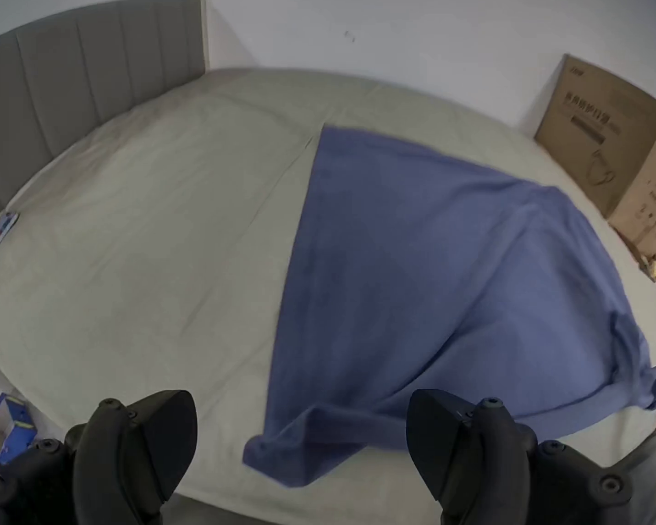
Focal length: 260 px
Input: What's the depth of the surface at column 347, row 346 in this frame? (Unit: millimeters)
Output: 187
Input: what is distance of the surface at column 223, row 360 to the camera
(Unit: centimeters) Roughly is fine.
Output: 17
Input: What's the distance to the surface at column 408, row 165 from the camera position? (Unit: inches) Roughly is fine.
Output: 15
